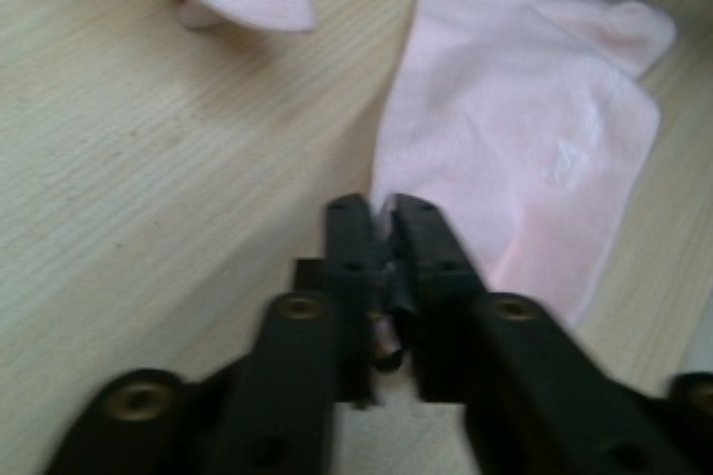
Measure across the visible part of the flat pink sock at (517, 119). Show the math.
Physical span ≈ 7.6 cm
Edge pixels: (398, 71), (639, 168)
Span in pixels = √((639 − 398)² + (168 − 71)²) = 260 px
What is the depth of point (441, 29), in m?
0.15
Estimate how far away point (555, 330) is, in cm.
6.4
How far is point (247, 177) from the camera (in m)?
0.12
